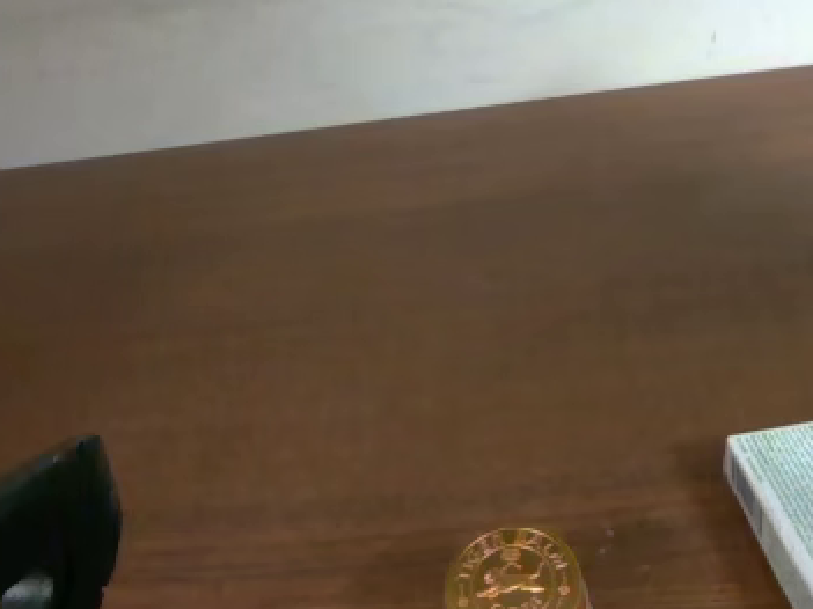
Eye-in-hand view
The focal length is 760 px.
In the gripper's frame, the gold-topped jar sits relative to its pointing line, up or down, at 4.3 inches down.
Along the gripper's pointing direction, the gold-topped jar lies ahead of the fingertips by 2.8 inches.
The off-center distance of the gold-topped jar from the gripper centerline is 0.4 inches right.
